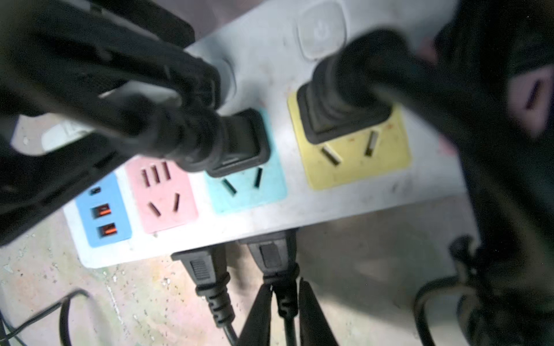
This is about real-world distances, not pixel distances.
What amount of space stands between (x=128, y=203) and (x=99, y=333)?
15.0 centimetres

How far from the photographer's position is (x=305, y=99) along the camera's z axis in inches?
2.71

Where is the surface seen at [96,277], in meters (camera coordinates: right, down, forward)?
(-0.146, 0.074, 0.156)

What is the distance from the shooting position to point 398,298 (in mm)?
96

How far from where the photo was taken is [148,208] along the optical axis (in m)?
0.094

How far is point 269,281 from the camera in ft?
0.303

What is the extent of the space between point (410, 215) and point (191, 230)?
0.334ft

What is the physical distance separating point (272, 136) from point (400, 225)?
7.1 cm

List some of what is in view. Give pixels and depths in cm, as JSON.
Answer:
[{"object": "black plug", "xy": [239, 140], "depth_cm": 6.8}, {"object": "pink panel", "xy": [162, 195], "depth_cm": 9.1}]

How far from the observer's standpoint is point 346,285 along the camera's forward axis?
10.2 cm

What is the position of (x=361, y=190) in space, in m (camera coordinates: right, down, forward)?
(0.030, 0.004, 0.069)

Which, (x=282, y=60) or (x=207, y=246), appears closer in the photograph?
(x=282, y=60)

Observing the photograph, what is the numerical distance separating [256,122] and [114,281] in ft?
0.562

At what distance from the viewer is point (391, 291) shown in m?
0.096

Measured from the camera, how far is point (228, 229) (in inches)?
3.36

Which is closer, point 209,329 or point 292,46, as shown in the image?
point 292,46

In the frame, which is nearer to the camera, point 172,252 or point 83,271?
point 172,252

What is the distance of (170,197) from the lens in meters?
0.090
